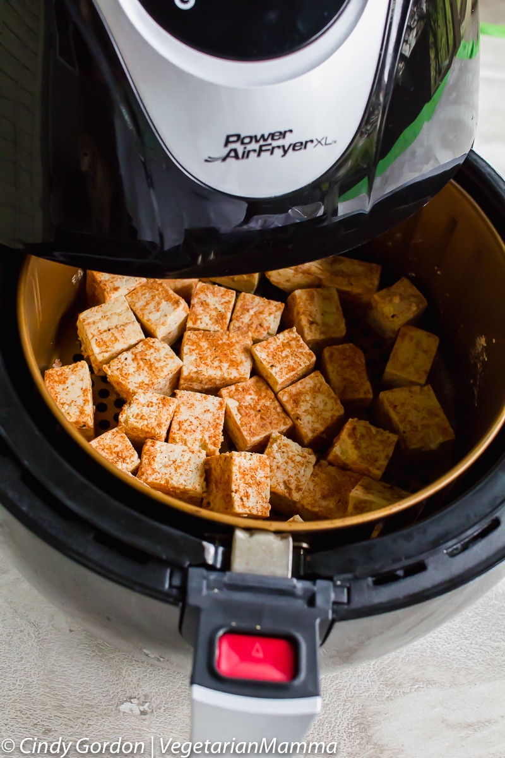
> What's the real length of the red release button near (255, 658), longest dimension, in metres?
0.023 metres
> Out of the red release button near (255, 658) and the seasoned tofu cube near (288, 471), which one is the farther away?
the seasoned tofu cube
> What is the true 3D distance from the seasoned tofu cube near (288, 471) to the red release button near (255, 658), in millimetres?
142 millimetres
